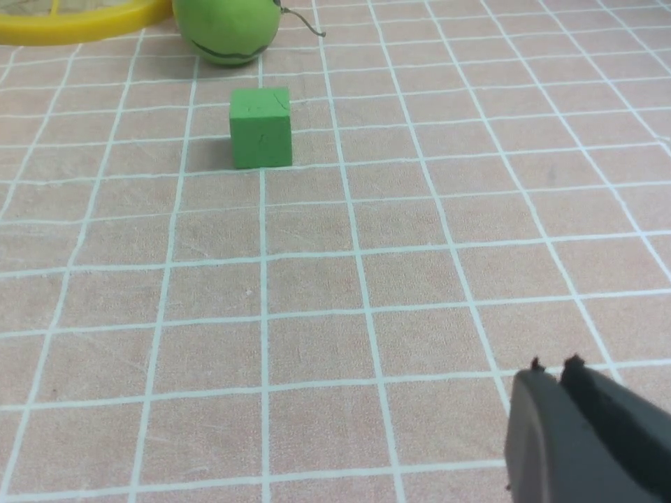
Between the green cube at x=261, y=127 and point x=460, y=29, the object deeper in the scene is point x=460, y=29.
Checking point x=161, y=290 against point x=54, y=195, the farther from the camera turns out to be point x=54, y=195.
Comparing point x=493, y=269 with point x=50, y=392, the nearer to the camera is point x=50, y=392.
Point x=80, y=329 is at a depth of 29.0 cm.
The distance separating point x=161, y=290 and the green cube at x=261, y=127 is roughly 11.7 cm.
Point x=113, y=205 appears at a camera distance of 36.1 cm.
